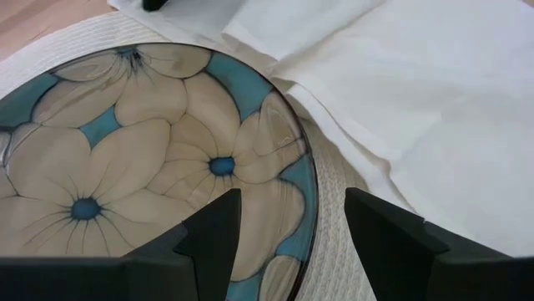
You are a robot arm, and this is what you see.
### How far must the end effector travel sideways and vertically to aim directly at the plate at (288, 209) (cm)?
0.0 centimetres left and 2.0 centimetres down, roughly.

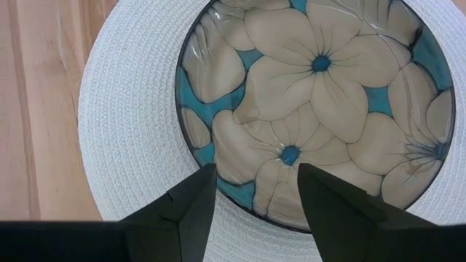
### How far must the end effector travel sideways and vertically to aim directly at the beige-and-blue flowered bowl at (320, 94) (cm)?
6.0 centimetres right and 1.6 centimetres up, roughly.

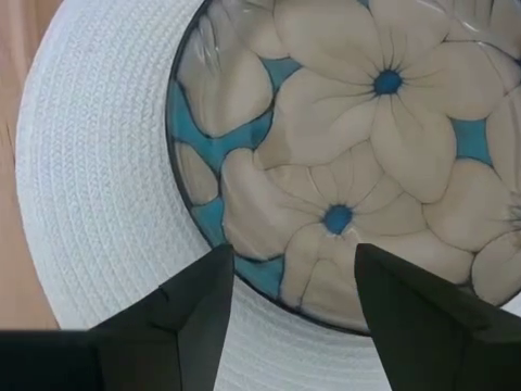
### How far must the end effector travel sideways and vertically to aim directly at the flowered beige-blue bowl at (378, 141) (cm)?
5.3 centimetres right and 1.7 centimetres up, roughly.

